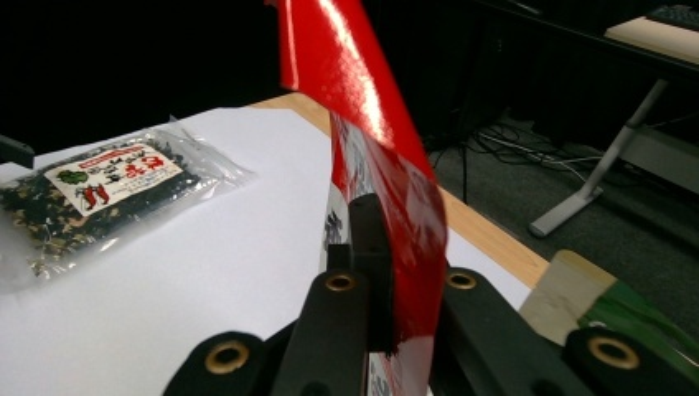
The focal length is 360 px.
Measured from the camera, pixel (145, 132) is 53.5 cm away.
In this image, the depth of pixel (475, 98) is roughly 163.2 cm.
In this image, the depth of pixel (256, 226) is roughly 43.1 cm.
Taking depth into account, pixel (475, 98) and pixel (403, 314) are 172.6 cm apart.
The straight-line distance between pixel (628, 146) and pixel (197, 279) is 162.9 cm.
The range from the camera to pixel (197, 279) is 36.9 cm.
